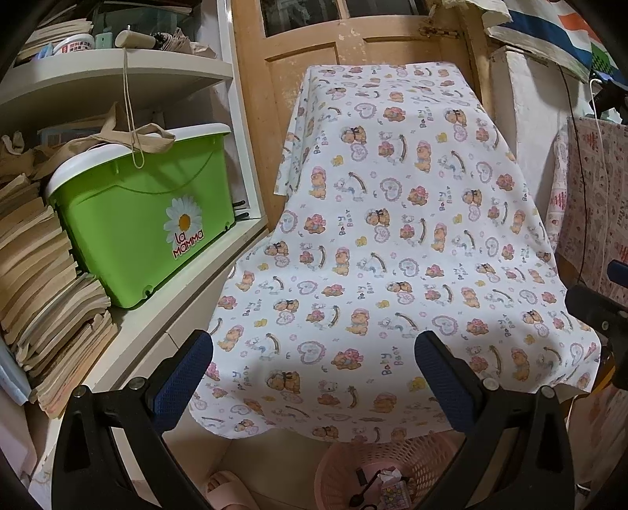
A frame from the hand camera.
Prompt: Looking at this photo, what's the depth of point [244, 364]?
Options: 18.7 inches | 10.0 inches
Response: 10.0 inches

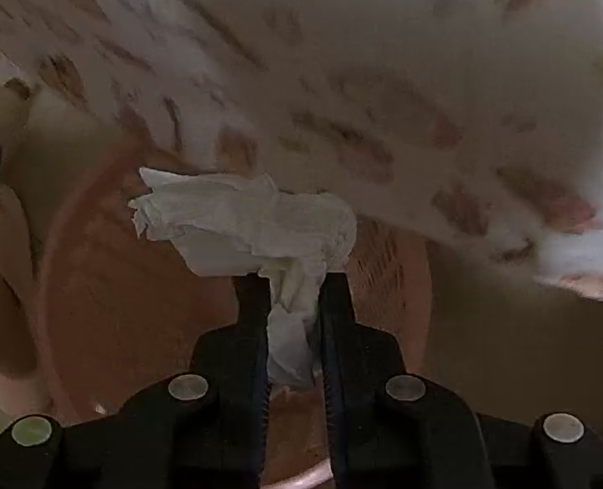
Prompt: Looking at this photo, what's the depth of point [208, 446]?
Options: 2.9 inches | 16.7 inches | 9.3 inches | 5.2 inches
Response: 2.9 inches

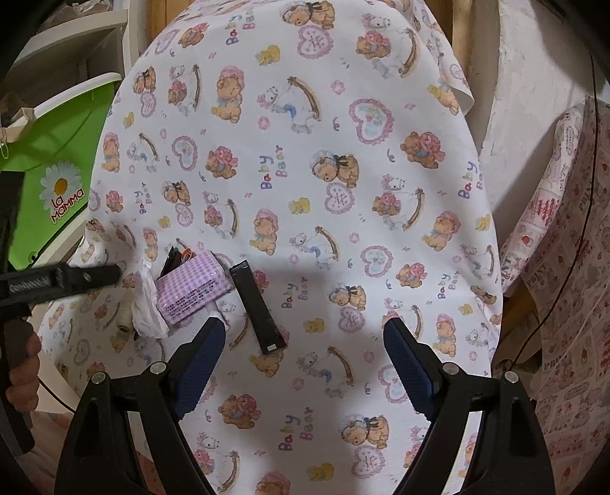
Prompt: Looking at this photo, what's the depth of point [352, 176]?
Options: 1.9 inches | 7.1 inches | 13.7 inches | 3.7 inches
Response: 7.1 inches

